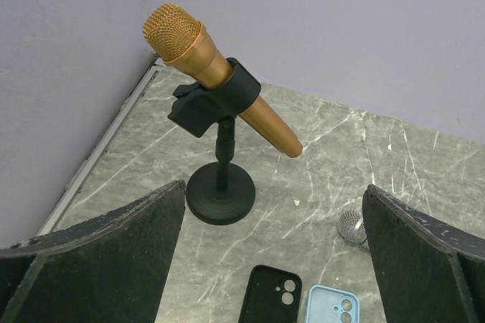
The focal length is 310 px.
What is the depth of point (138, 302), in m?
0.102
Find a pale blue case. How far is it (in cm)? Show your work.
Position in the image: (332, 305)
Opposite edges: (307, 303), (359, 303)
Apparent span = 359 − 307 = 52 px
Real span ≈ 7.7 cm
Distance from the camera = focal length × real span ÷ apparent span = 310 × 7.7 ÷ 52 = 45.9 cm
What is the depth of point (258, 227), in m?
0.487
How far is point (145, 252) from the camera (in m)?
0.106
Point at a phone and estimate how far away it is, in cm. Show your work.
Position in the image: (270, 301)
Opposite edges: (246, 292), (299, 305)
Apparent span = √((299 − 246)² + (305 − 292)²) = 55 px
Real span ≈ 7.6 cm
Distance from the camera = focal length × real span ÷ apparent span = 310 × 7.6 ÷ 55 = 42.8 cm
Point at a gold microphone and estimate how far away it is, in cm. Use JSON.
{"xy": [176, 35], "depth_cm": 25.5}
